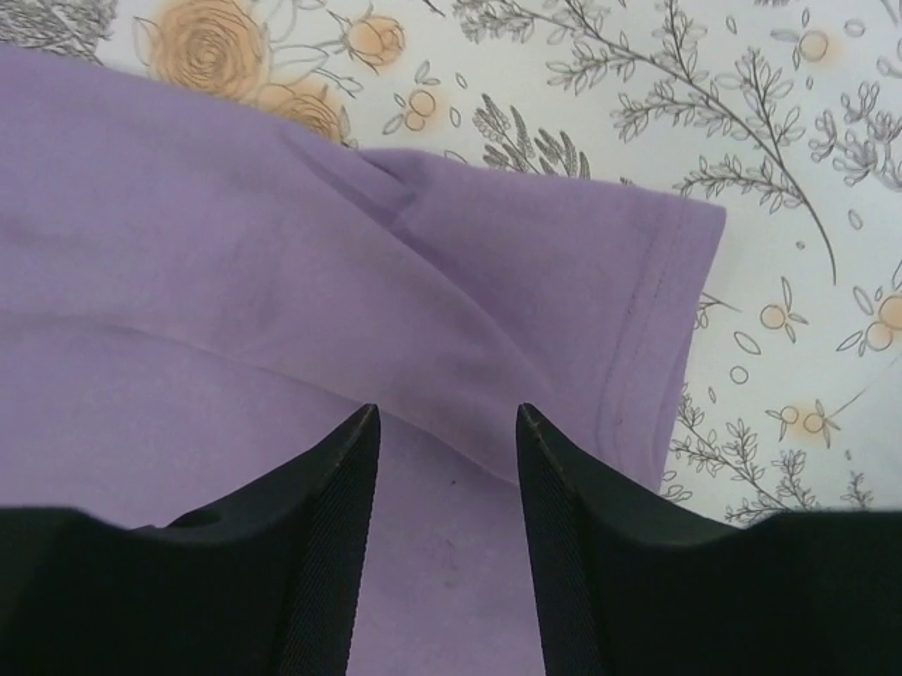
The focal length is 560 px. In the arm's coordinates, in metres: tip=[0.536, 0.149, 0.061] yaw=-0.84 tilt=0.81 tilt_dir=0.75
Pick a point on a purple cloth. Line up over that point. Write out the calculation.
Purple cloth: pixel (223, 278)
Where the gripper would land: (450, 394)
Error right in the image ≈ -0.076 m
Error up in the image ≈ 0.039 m
Image right, in the arm's axes = (cos(yaw), sin(yaw)) = (cos(-0.84), sin(-0.84)) = (0.667, -0.745)
Image up, in the arm's axes = (-sin(yaw), cos(yaw)) = (0.745, 0.667)
Move = error right × image right + error up × image up = -0.076 × (0.667, -0.745) + 0.039 × (0.745, 0.667) = (-0.022, 0.083) m
Target = tip + move = (0.536, 0.149) + (-0.022, 0.083) = (0.514, 0.232) m
Distance to move = √((-0.022)² + 0.083²) = 0.086 m
Lined up already (within 0.02 m)? 0.086 ≥ 0.02, so no
